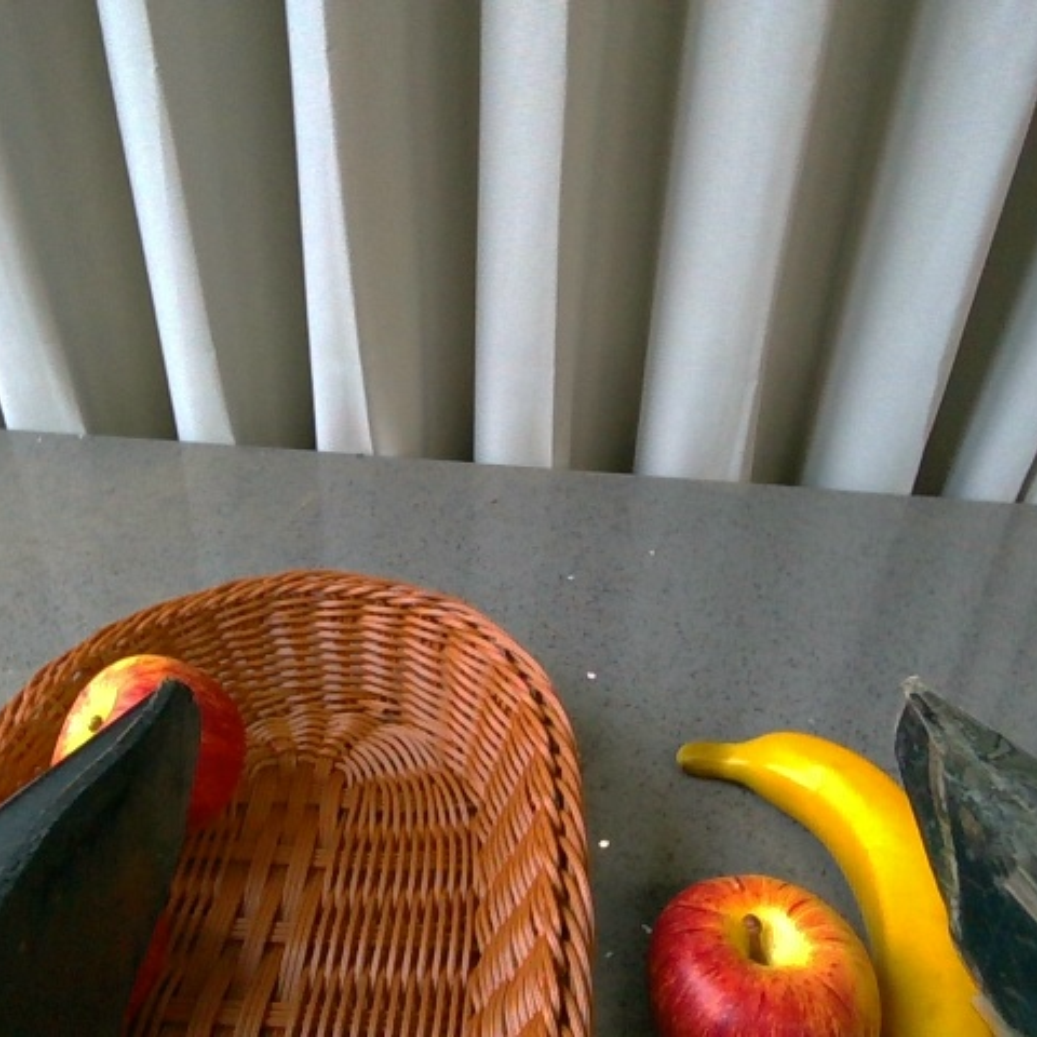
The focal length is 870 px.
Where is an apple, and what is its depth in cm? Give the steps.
Location: (752, 955)
Opposite edges: (649, 955), (867, 955)
Apparent size = 867 - 649 = 218 px
True size ~ 7.0 cm
Depth = focal length * true size / apparent size = 870 * 7.0 / 218 = 27.9 cm
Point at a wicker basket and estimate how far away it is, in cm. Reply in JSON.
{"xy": [387, 884], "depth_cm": 34.2}
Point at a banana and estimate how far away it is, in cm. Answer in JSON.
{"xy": [811, 776], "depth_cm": 37.9}
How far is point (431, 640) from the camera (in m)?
0.408
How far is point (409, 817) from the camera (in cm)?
36.8
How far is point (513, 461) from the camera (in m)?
0.693
